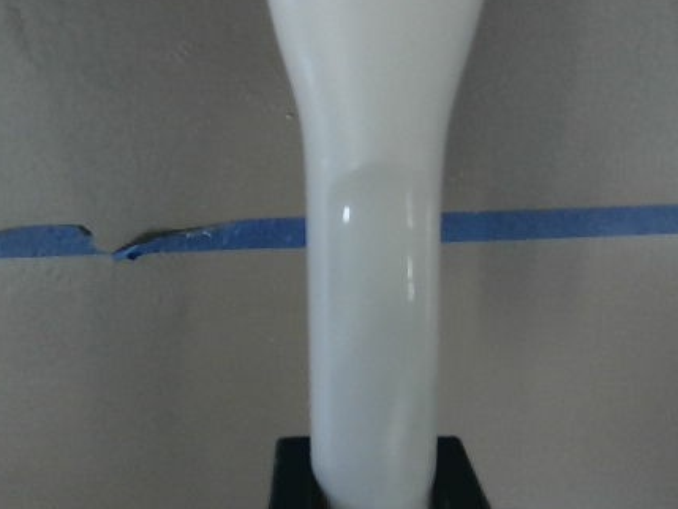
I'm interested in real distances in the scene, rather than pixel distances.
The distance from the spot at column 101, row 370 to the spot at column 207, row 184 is 7 centimetres.
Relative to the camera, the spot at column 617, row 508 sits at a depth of 28 centimetres.
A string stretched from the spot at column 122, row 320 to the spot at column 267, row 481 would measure 8 centimetres.
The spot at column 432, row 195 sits 13 centimetres from the camera.
